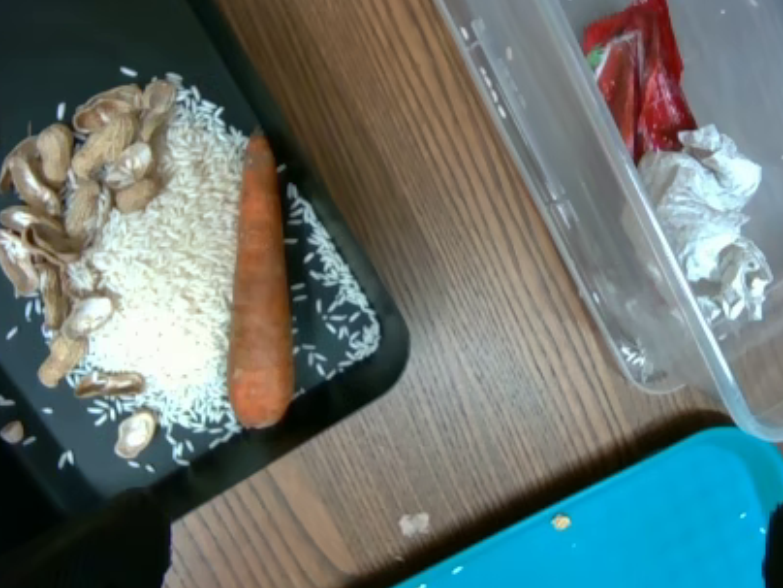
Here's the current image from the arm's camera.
proximity winner the black tray at column 12, row 24 vs the teal tray at column 636, row 579 = black tray
